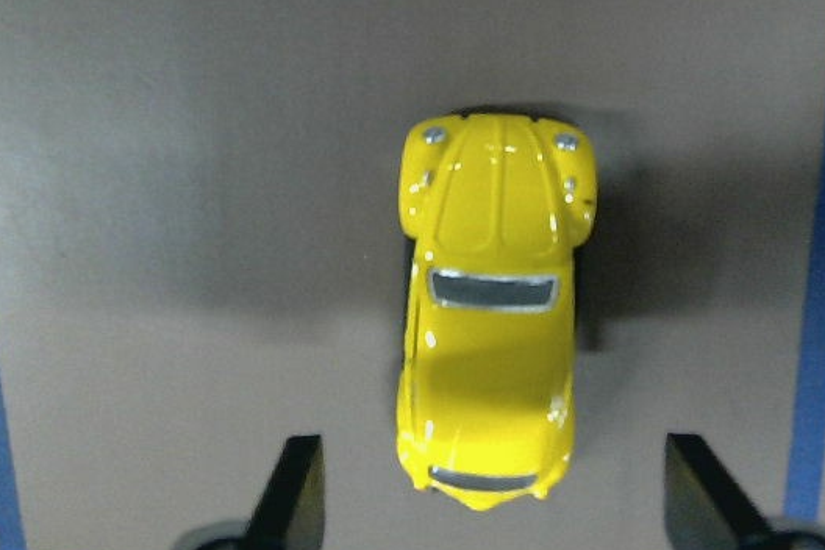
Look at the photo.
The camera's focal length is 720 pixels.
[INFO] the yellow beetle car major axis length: 3.8 inches.
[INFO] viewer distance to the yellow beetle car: 6.6 inches.
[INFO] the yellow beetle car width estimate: 1.6 inches.
